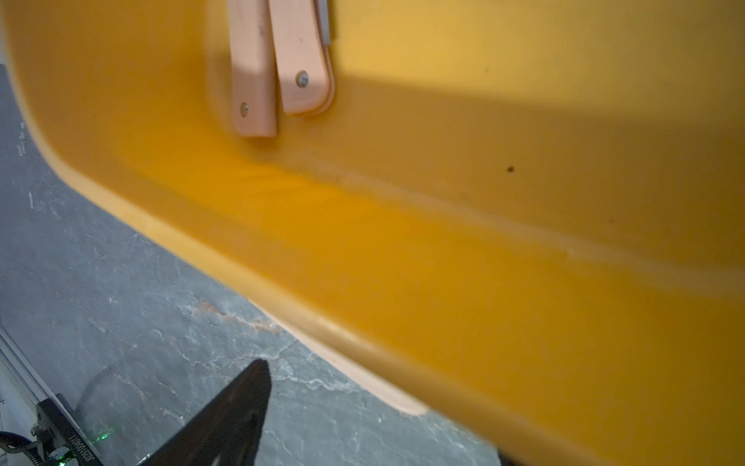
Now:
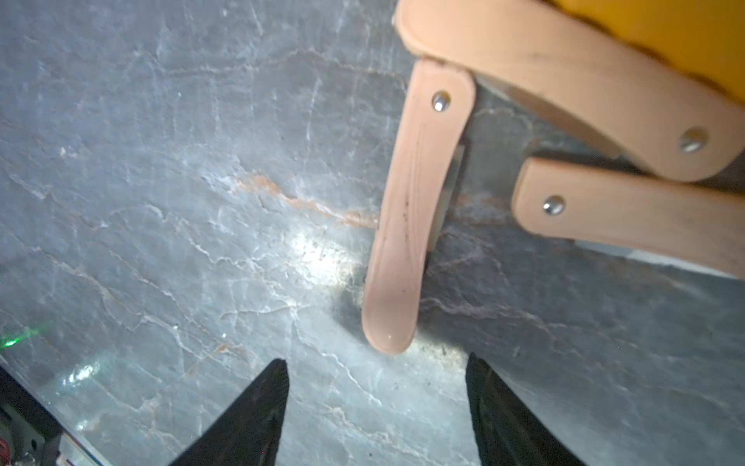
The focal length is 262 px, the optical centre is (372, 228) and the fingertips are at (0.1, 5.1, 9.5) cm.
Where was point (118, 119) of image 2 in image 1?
[132, 275]
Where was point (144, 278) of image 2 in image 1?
[160, 382]
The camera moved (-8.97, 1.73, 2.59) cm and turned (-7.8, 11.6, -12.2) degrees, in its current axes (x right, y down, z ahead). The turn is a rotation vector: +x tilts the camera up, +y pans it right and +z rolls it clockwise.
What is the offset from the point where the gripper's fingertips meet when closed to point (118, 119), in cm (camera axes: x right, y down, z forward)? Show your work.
Same point in image 1: (132, 275)
Lens distortion: small
With the camera's turn undone = (132, 275) rotated by (7.8, -11.6, 12.2) degrees = (9, 175)
Shift in x = 9 − 118 = -109 px
Pixels from centre = 9 − 372 = -363 px
Depth = (focal length × move right − pixels from centre × move ahead) / shift = (262 × (-8.97) − (-363) × 2.59) / (-109) = (-2350.14 − (-940.17)) / (-109) = -1409.97 / (-109) = 12.9 cm
Right of the camera ≈ -12.6 cm
Down from the camera ≈ -5.0 cm
Offset = (right, down, depth) − fingertips = (-12.6, -5.0, 12.9) − (0.1, 5.1, 9.5) = (-12.7, -10.1, 3.4) cm
Between the fingers? no
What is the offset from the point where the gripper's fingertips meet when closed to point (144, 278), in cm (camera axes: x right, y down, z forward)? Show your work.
Same point in image 1: (160, 382)
Lens distortion: small
With the camera's turn undone = (160, 382) rotated by (7.8, -11.6, 12.2) degrees = (41, 306)
Shift in x = 41 − 144 = -103 px
Pixels from centre = 41 − 372 = -331 px
Depth = (focal length × move right − pixels from centre × move ahead) / shift = (262 × (-8.97) − (-331) × 2.59) / (-103) = (-2350.14 − (-857.29)) / (-103) = -1492.85 / (-103) = 14.5 cm
Right of the camera ≈ -12.7 cm
Down from the camera ≈ 2.6 cm
Offset = (right, down, depth) − fingertips = (-12.7, 2.6, 14.5) − (0.1, 5.1, 9.5) = (-12.8, -2.5, 5.0) cm
Between the fingers? no
